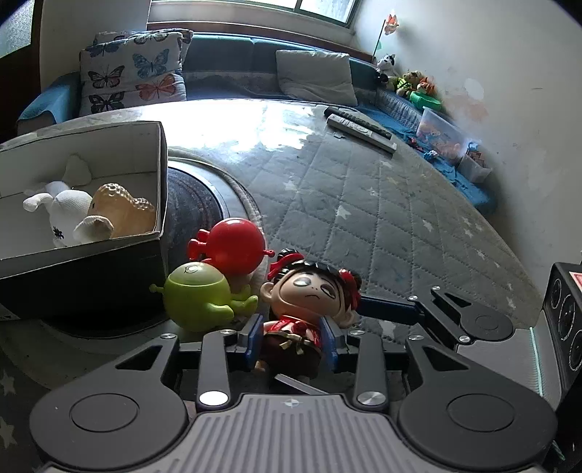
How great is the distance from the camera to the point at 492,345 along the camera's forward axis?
0.125 meters

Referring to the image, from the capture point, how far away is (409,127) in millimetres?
1707

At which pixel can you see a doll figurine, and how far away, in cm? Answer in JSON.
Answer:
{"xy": [309, 295], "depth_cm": 16.2}

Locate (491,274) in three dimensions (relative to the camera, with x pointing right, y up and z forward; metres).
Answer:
(0.299, -0.026, 0.332)

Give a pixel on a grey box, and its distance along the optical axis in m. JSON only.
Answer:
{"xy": [160, 153], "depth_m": 0.205}

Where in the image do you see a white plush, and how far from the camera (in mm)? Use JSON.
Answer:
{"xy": [64, 211], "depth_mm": 158}

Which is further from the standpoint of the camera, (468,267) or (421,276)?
(468,267)

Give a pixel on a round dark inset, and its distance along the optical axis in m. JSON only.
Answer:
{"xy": [193, 207], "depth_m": 0.269}

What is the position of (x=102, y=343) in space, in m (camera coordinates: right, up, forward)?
(-0.142, -0.064, 0.156)

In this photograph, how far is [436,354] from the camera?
82mm

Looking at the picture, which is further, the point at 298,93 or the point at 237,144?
the point at 298,93

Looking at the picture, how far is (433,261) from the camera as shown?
0.308 meters

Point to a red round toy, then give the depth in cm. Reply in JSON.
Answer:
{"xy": [236, 244], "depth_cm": 20.2}

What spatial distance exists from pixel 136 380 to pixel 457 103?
2229 millimetres

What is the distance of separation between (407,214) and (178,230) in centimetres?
29.6

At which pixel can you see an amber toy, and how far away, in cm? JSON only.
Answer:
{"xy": [122, 211], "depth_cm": 17.0}

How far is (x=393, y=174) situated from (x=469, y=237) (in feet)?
0.552

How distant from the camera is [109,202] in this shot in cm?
16.3

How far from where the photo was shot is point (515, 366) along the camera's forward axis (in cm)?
10.5

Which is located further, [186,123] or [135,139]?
[186,123]

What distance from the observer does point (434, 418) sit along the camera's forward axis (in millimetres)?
47

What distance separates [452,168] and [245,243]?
5.599 feet

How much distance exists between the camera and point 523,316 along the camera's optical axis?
295 millimetres
